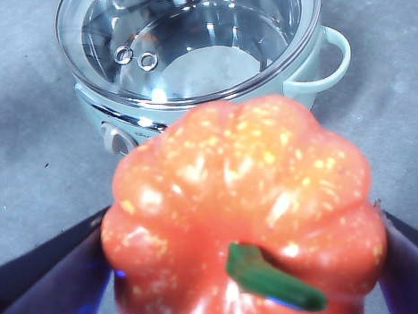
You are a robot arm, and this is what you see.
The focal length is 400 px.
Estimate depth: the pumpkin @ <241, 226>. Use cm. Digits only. 8.8
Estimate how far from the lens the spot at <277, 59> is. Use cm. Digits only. 32.4
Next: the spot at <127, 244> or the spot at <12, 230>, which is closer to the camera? spot at <127, 244>
